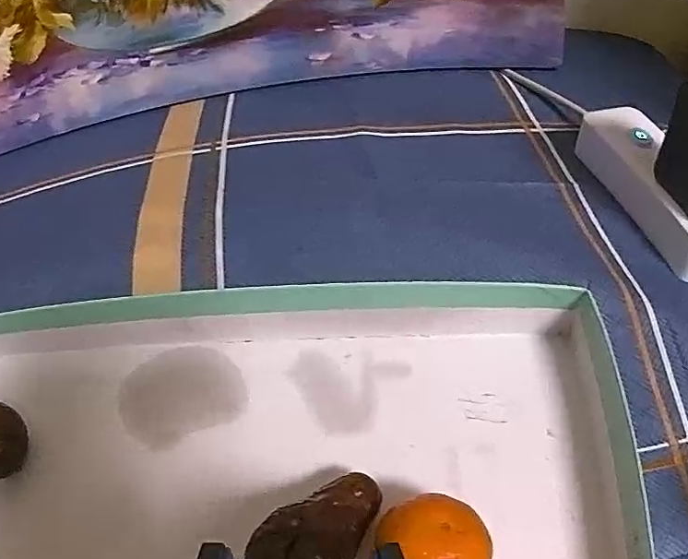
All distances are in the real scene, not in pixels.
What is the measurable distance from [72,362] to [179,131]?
0.610 ft

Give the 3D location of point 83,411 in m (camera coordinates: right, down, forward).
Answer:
(-0.116, 0.055, 0.229)

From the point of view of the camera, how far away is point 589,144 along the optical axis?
316mm

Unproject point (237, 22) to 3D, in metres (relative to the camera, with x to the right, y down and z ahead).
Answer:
(-0.069, -0.184, 0.365)

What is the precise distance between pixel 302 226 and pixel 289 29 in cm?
17.4

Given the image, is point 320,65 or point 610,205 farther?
point 320,65

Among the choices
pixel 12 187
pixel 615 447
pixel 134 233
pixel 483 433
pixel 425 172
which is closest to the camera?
pixel 615 447

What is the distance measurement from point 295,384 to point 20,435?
0.121 metres

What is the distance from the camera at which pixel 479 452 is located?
20.7 cm

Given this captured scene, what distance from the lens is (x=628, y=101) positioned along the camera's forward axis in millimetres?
381

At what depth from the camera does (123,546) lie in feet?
0.615

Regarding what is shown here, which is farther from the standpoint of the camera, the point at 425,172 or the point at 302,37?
the point at 302,37

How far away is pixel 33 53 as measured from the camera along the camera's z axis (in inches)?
13.85

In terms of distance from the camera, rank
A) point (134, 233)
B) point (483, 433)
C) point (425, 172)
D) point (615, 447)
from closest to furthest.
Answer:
1. point (615, 447)
2. point (483, 433)
3. point (134, 233)
4. point (425, 172)

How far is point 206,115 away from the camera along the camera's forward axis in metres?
0.379

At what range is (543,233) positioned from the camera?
283 mm

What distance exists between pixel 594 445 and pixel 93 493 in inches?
8.05

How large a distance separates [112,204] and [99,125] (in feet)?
0.383

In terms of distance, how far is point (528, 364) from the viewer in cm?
23.2

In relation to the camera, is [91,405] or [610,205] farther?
[610,205]

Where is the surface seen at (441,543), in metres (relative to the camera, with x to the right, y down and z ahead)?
(0.031, 0.078, 0.156)

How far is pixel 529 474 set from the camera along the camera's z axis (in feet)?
0.655

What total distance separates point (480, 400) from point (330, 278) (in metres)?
0.089
